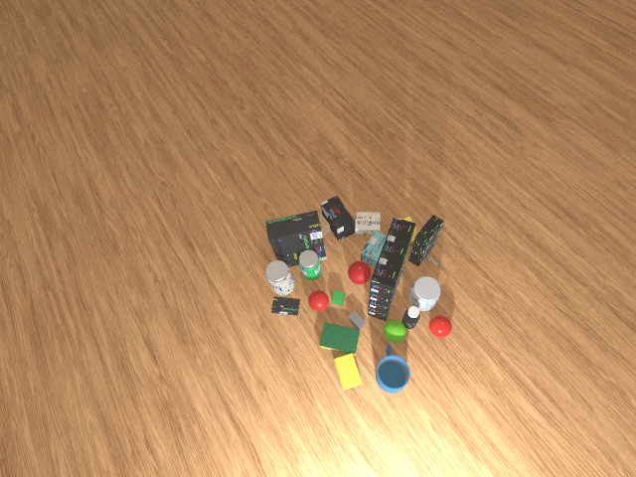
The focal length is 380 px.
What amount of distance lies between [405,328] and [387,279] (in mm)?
272

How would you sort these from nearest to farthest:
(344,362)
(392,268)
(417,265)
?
1. (392,268)
2. (344,362)
3. (417,265)

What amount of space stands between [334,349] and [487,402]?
0.432m

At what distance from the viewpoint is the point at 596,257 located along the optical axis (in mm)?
1169

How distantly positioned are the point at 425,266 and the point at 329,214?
35.3 cm

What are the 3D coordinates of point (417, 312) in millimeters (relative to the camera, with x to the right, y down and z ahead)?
(274, 203, 1036)

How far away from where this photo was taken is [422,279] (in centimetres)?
108.8

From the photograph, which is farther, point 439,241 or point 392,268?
point 439,241

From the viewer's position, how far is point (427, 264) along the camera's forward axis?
1.211 metres

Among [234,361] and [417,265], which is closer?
[234,361]

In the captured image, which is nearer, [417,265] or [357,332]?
[357,332]

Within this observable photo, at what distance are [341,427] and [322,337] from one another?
24.2 centimetres

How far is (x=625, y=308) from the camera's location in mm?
1092

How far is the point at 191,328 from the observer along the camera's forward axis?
1.187 meters

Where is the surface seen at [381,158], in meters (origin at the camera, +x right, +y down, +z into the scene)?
(0.238, -0.302, 1.424)

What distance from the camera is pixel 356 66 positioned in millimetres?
1672

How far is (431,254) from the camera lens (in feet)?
4.019

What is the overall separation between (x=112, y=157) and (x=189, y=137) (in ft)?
1.059

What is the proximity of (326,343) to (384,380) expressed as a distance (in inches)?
7.46

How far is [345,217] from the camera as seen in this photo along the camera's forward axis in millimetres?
1226

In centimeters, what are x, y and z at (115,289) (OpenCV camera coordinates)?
(-68.2, 17.3, 127.4)

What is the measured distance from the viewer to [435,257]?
121.9cm

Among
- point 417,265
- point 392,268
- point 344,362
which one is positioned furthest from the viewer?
point 417,265
